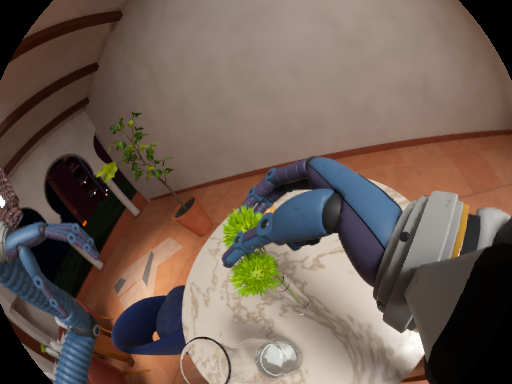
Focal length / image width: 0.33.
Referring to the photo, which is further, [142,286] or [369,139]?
[142,286]

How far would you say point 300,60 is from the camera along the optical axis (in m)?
1.24

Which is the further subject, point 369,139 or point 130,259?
point 130,259

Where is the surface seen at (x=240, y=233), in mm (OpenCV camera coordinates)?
(-15, 39, 154)

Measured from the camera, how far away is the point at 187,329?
0.38 meters

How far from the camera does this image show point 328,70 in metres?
1.22

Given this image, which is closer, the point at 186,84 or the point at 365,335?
the point at 365,335

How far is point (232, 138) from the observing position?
215.9 cm

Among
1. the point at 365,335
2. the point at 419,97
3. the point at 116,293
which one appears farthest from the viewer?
the point at 116,293

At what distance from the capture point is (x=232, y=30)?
114.7 centimetres

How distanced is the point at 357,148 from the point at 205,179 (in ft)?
8.11

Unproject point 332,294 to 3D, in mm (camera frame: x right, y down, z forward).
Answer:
(176, 235, 309)

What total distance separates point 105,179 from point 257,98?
174.3cm

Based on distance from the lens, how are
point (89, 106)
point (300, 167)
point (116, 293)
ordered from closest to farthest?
point (300, 167) → point (116, 293) → point (89, 106)

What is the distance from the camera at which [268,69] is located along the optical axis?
1398 millimetres

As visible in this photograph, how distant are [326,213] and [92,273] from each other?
571.2 cm

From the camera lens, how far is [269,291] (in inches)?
15.38

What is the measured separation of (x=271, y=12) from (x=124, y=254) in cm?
474.6

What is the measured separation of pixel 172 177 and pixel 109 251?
316.4cm

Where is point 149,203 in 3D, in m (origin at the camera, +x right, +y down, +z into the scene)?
(-3.289, 0.355, 4.473)

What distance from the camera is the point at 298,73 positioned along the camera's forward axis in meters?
1.34

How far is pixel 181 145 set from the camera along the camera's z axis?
2531 mm

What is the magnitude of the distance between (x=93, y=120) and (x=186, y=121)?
370.1cm
